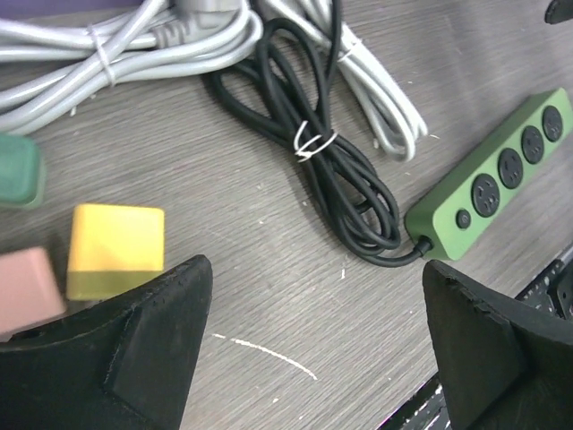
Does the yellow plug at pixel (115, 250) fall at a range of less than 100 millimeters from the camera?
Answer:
no
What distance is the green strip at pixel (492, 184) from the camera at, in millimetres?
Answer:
308 millimeters
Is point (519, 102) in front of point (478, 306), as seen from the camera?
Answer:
no
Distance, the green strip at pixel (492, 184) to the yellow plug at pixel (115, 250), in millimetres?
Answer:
282 millimeters
